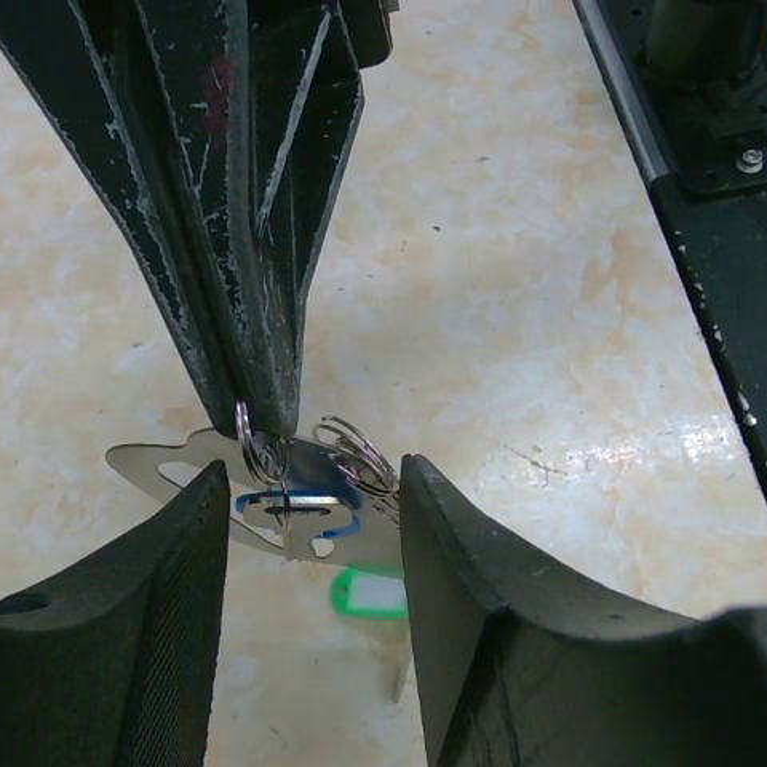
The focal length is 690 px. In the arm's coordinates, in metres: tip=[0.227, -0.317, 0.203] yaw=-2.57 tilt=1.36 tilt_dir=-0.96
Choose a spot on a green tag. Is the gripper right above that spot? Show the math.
Green tag: at (355, 600)
Where the gripper would land: (317, 473)
Error right in the image ≈ -0.023 m, ignoring height (the point only appears right of the landing spot because of the viewpoint)
Error up in the image ≈ 0.008 m, ignoring height (the point only appears below the landing spot because of the viewpoint)
Image right, in the arm's axes = (cos(yaw), sin(yaw)) = (cos(-2.57), sin(-2.57)) = (-0.841, -0.541)
Image up, in the arm's axes = (-sin(yaw), cos(yaw)) = (0.541, -0.841)
Move = error right × image right + error up × image up = -0.023 × (-0.841, -0.541) + 0.008 × (0.541, -0.841) = (0.024, 0.006) m
Goal = tip + move = (0.227, -0.317) + (0.024, 0.006) = (0.251, -0.311) m
Length of the move = √(0.024² + 0.006²) = 0.025 m
Lined up (within 0.02 m)? 0.025 ≥ 0.02, so no
